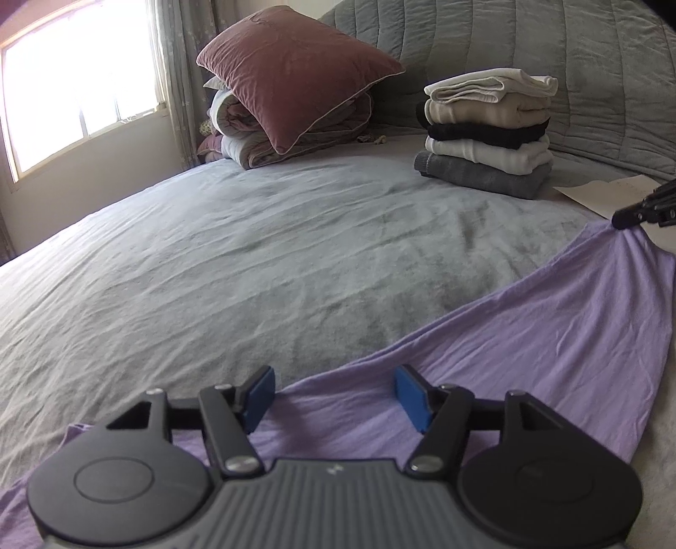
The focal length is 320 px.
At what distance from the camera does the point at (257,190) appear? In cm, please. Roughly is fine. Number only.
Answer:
57
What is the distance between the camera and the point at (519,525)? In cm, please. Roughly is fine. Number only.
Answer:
4
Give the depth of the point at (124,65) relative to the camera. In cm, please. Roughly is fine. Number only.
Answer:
157
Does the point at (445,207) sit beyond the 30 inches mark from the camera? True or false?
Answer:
False
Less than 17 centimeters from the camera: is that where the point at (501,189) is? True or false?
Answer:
False
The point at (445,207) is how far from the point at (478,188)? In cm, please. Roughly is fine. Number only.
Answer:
11
